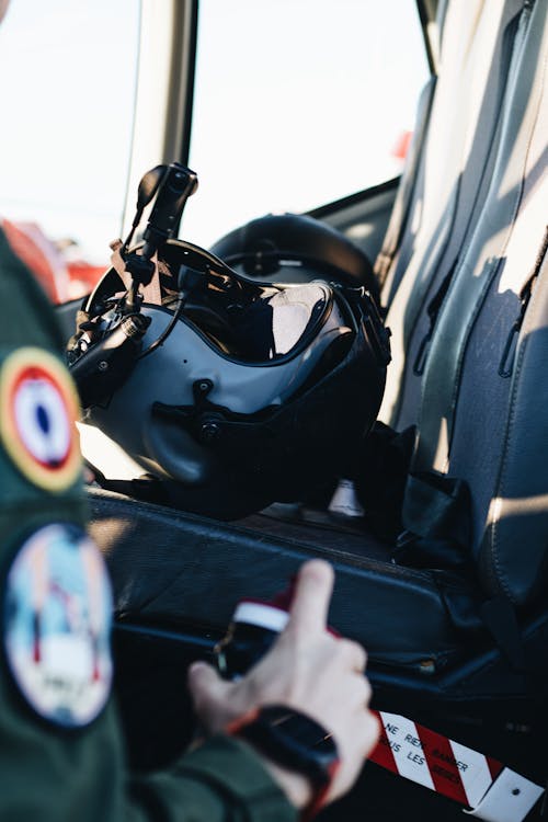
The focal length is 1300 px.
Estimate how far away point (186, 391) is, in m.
1.42
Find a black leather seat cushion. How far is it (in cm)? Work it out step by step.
Pixel: (264, 564)
Opposite edges: (93, 535), (478, 624)
Size in the image = √((478 − 93)² + (624 − 535)²) = 395 px
Physical size ≈ 40.0 cm
Depth = focal length × physical size ÷ size in the image = 1300 × 40.0 ÷ 395 = 131.6 cm
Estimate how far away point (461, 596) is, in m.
1.36
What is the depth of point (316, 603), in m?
0.93
